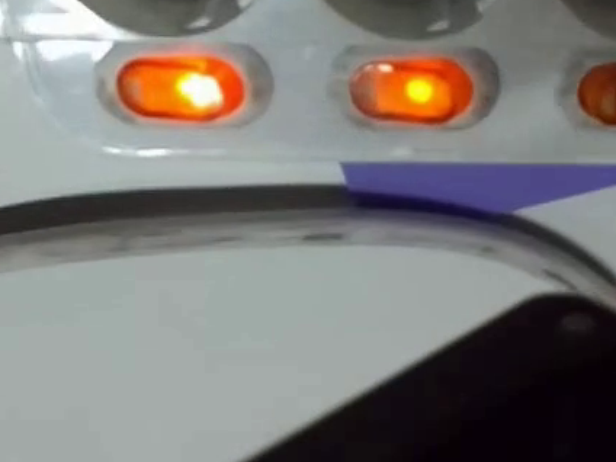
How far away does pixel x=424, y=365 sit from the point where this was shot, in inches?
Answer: I'd say 4 in.
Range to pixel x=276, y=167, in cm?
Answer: Its depth is about 25 cm.
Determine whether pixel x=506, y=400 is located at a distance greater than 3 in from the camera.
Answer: yes
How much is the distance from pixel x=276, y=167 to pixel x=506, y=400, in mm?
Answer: The distance is about 151 mm.
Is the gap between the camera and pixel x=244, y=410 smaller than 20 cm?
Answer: no
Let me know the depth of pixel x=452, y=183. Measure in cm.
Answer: Close to 24 cm.
